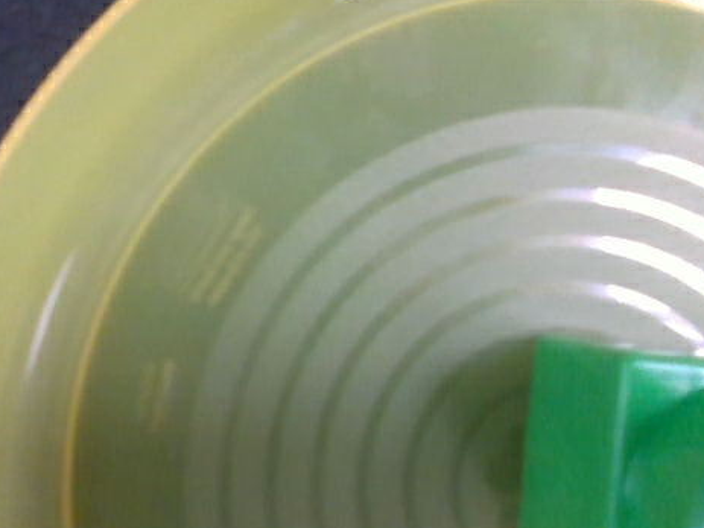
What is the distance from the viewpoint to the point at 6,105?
14.5cm

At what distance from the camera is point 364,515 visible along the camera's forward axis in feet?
0.463

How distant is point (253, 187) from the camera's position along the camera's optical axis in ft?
0.468

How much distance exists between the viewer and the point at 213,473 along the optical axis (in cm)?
14.1

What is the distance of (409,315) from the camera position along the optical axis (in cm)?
14.3

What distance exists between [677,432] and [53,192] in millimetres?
87

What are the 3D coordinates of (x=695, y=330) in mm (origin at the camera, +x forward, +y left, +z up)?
(144, -52, -10)

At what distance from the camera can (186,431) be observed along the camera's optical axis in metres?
0.141

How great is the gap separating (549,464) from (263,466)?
4.3 centimetres

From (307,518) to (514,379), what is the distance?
3.8cm

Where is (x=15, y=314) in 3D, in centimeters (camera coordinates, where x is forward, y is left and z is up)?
(13.2, 4.9, -0.7)

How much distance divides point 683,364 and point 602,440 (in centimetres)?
1.3

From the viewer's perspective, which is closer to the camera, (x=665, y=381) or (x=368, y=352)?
(x=665, y=381)

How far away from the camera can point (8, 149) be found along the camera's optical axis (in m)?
0.123

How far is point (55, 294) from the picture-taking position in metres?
0.137

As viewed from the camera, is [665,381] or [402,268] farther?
[402,268]

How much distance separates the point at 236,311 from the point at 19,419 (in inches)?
1.41

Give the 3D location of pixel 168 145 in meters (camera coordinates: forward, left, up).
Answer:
(0.141, 0.028, 0.018)

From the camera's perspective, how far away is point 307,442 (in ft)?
0.463

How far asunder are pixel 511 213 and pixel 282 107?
0.128ft
